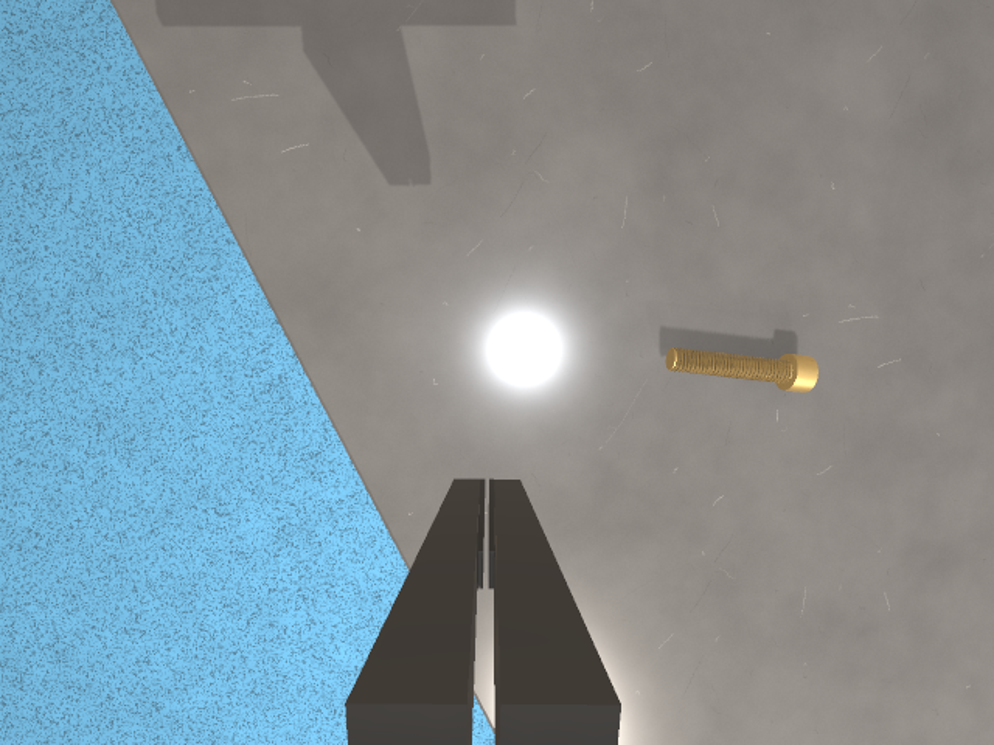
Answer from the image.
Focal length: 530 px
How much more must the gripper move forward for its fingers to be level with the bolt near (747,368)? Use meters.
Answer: 0.117
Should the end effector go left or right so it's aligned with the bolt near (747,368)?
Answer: right
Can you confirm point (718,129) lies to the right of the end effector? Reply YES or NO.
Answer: YES
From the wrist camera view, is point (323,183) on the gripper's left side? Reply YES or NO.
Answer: YES
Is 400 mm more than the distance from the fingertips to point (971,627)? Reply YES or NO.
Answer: YES
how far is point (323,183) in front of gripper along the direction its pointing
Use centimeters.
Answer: 13.8
